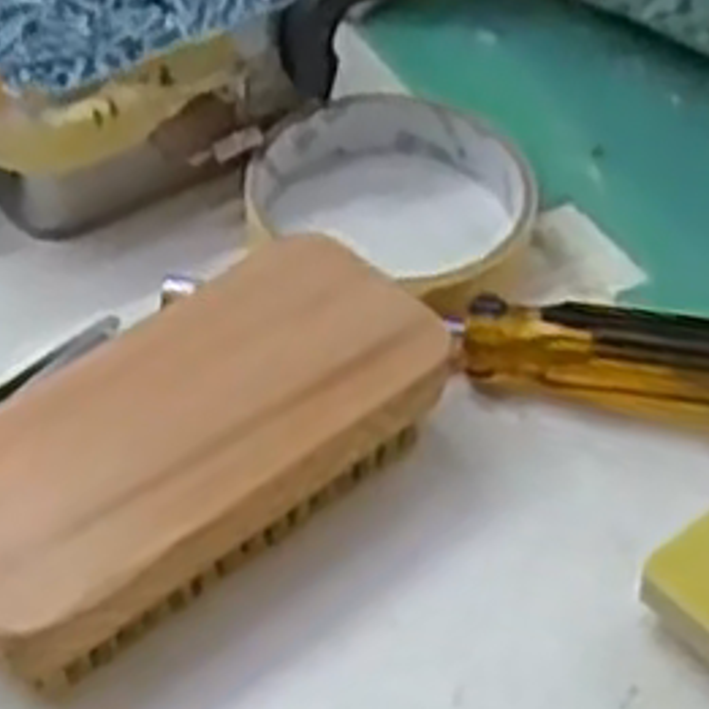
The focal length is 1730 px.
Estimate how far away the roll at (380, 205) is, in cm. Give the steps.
Opposite edges: (268, 139), (529, 241)
Physical size ~ 8.1 cm
Size in pixels = sqrt((529 - 268)**2 + (241 - 139)**2) = 280 px
Depth = focal length * physical size / size in pixels = 1730 * 8.1 / 280 = 50.0 cm
